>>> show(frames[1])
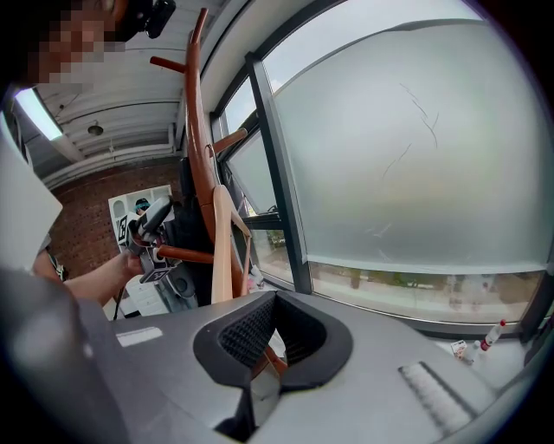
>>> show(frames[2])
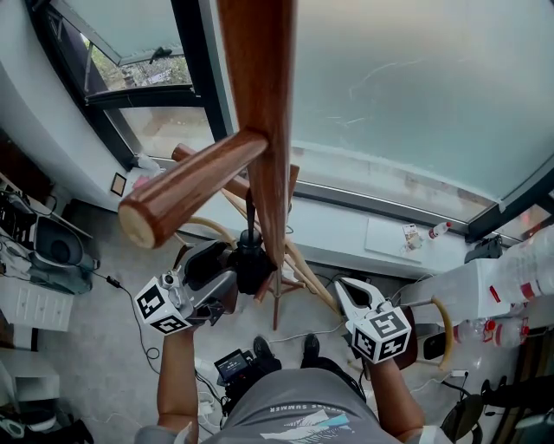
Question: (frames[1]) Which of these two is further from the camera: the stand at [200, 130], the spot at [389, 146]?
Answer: The spot at [389, 146].

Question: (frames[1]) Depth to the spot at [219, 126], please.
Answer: 137.7 cm.

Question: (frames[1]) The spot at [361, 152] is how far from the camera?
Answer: 52.5 cm.

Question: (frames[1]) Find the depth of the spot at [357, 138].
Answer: 51.1 cm.

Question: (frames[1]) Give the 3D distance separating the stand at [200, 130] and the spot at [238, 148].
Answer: 122.5 cm.

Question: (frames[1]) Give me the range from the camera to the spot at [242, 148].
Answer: 120.9 cm.

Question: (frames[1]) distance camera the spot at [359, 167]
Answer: 55.5 cm.

